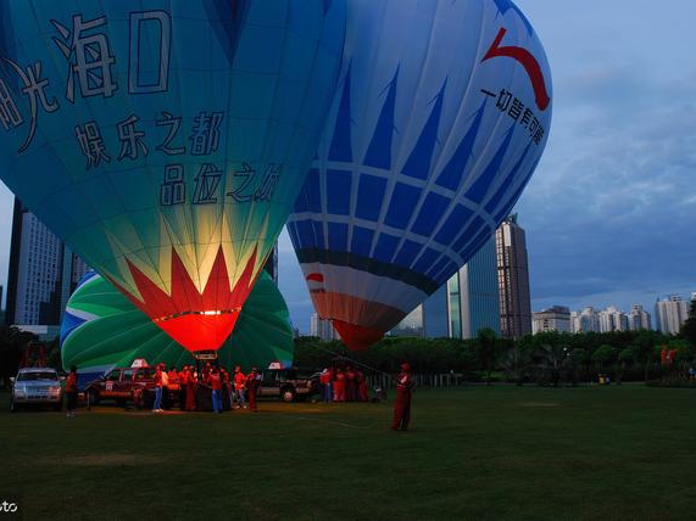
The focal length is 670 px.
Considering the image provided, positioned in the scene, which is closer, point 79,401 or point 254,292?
point 79,401

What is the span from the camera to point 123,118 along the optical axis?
16.5m

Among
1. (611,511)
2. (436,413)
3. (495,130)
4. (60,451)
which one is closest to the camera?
(611,511)

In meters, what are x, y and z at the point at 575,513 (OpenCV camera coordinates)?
(2.10, 2.33, 6.21)

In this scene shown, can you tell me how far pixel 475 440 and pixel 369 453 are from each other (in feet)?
8.29

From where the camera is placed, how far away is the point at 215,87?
16846mm

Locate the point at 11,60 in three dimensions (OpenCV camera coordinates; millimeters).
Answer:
(-8385, -4997, 16605)

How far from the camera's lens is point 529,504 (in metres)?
6.52

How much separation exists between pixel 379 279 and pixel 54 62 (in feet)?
42.5

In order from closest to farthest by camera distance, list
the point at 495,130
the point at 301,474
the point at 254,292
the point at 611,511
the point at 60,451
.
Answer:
the point at 611,511 → the point at 301,474 → the point at 60,451 → the point at 495,130 → the point at 254,292

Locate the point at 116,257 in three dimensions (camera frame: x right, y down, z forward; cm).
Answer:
(-632, -8, 1821)

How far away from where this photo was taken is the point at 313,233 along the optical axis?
25.0m

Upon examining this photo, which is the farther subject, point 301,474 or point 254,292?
point 254,292

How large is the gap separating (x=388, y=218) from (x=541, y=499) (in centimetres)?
1738

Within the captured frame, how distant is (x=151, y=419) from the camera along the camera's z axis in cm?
1662

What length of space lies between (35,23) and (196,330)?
8.77 meters

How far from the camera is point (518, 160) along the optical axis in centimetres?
2562

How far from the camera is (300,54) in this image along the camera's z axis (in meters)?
17.9

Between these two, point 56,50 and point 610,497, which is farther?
point 56,50

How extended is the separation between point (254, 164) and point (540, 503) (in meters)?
13.2

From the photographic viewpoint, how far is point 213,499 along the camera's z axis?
6.65m

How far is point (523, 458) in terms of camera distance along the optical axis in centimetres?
943

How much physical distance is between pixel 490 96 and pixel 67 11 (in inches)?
548
